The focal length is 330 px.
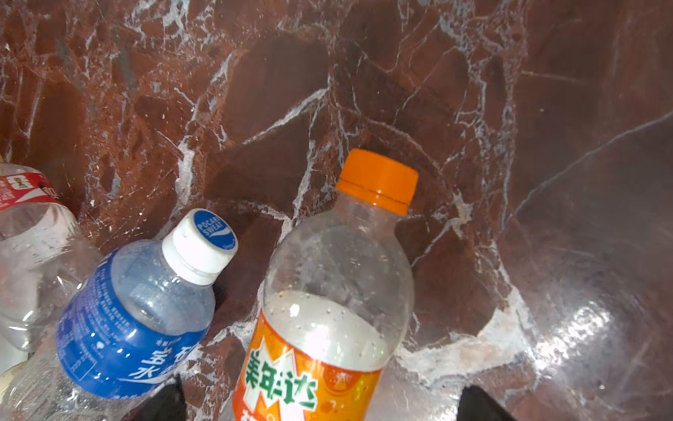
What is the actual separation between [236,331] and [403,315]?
11.4 cm

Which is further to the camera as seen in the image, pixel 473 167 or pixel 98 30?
pixel 98 30

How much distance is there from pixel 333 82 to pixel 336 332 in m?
0.12

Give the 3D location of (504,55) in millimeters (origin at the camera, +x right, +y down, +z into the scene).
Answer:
(75, -65, 155)

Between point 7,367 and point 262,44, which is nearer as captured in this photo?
point 262,44

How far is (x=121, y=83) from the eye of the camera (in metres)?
0.22

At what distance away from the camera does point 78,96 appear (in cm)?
23.5

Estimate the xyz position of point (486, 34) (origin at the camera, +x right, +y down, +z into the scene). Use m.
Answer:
(0.068, -0.075, 0.157)

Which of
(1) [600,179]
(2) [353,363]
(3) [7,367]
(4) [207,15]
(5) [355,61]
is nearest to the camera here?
(2) [353,363]

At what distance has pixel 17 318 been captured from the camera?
17.0 centimetres

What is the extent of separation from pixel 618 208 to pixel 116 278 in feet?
0.71

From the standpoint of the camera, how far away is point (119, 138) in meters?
0.22

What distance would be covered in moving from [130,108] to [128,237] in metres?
0.08

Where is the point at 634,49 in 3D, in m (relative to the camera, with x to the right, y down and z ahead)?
(0.119, -0.061, 0.141)

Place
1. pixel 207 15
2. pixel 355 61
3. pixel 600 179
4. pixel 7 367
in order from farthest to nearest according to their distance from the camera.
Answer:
pixel 7 367 → pixel 207 15 → pixel 355 61 → pixel 600 179

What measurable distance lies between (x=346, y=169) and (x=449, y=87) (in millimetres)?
67

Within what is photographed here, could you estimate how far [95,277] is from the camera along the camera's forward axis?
0.489 ft

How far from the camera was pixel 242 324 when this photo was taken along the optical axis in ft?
0.64

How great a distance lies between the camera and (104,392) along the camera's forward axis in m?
0.15

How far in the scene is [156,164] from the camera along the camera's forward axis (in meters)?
0.21

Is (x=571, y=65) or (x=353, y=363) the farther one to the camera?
(x=571, y=65)

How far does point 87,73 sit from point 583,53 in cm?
30.0

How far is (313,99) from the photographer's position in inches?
7.14
